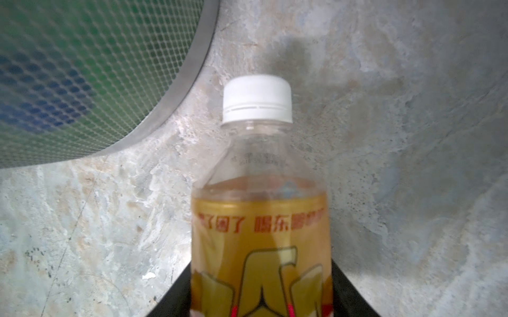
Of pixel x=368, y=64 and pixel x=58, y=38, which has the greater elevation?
pixel x=58, y=38
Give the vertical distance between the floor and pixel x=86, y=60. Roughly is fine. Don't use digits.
two inches
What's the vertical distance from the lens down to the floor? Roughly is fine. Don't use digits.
four inches
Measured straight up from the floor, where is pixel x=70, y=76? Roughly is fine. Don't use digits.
two inches
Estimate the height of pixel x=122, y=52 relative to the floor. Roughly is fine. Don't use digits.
two inches
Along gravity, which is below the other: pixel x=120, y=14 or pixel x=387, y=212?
pixel x=387, y=212
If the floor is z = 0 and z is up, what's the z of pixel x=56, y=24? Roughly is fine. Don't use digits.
three inches
